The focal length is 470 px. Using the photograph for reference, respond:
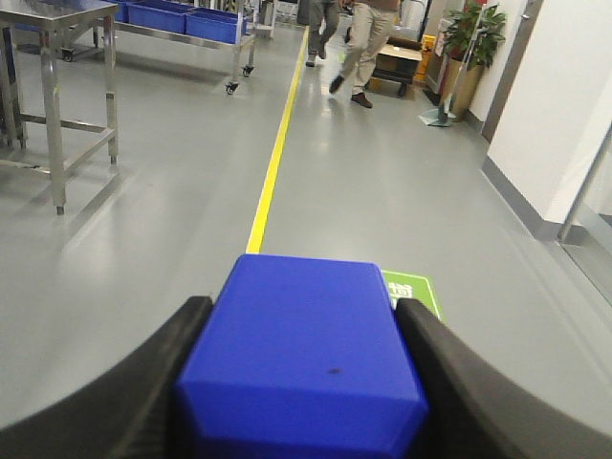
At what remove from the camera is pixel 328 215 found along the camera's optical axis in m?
2.38

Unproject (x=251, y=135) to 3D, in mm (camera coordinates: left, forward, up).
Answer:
(366, 3184, 532)

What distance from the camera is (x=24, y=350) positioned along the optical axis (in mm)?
1346

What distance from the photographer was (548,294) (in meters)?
2.11

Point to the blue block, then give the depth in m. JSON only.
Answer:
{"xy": [301, 359], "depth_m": 0.093}

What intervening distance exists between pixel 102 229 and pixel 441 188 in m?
1.96

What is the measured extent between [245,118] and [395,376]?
3496mm

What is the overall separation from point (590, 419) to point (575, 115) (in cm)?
154.5

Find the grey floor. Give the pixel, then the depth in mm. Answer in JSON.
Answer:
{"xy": [154, 220], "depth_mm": 2058}

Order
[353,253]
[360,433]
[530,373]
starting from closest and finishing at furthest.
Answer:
1. [360,433]
2. [530,373]
3. [353,253]

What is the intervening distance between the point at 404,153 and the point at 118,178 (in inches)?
77.76

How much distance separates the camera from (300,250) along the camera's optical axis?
6.758 feet

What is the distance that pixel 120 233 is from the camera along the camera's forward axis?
1928 mm

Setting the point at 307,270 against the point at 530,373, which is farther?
the point at 530,373

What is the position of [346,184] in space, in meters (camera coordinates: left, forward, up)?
(-0.235, 2.771, 0.178)

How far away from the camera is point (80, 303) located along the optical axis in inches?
60.90

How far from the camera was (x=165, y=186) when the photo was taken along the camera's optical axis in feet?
7.69

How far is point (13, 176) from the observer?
2172 millimetres

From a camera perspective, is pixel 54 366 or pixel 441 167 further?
pixel 441 167
